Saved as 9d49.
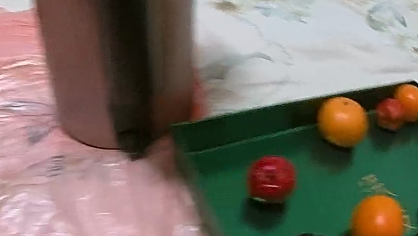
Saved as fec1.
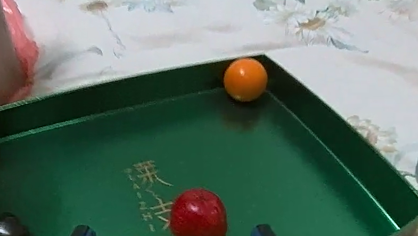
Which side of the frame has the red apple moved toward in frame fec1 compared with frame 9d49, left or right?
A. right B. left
B. left

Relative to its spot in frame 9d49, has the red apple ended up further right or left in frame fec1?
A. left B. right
A. left

